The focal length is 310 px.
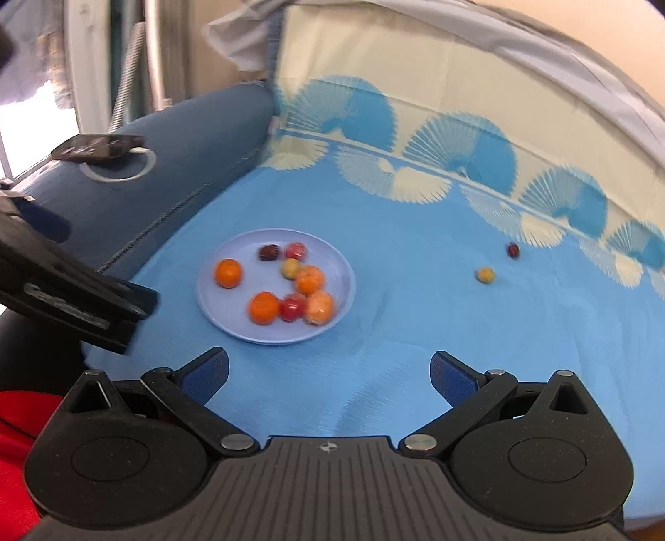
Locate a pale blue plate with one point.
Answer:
[220,308]

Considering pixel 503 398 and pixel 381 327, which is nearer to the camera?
pixel 503 398

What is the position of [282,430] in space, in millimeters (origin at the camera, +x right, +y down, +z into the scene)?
(-47, 146, 273)

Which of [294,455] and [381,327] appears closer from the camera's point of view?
[294,455]

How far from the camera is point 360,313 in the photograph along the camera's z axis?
1.287 ft

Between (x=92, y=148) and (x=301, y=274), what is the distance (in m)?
0.368

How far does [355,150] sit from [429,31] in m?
0.352

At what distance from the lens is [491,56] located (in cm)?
49.0

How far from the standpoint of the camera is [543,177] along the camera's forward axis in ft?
1.939

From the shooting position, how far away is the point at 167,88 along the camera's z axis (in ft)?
2.453

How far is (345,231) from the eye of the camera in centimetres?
51.9

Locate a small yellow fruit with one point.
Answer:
(485, 275)

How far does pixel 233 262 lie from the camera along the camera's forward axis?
1.284ft

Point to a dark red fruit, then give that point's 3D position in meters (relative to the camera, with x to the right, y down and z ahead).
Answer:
(513,250), at (0.338, -0.052, 0.504)

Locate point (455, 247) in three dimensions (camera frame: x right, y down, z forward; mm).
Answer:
(219, -55, 515)

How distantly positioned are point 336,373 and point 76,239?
1.158 feet

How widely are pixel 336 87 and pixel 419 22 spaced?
0.261 m

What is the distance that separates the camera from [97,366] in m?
0.279

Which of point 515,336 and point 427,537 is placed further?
point 515,336

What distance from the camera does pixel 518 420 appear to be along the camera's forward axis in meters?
0.058
